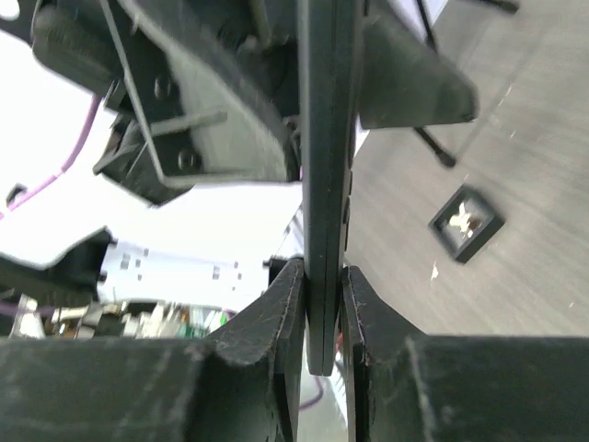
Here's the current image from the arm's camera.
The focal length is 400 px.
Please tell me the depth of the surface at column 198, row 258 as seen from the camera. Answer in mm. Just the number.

522

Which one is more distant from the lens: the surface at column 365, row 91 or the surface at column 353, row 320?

surface at column 365, row 91

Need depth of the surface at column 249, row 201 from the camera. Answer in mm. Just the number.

833

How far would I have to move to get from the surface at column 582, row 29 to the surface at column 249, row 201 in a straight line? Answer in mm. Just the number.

613

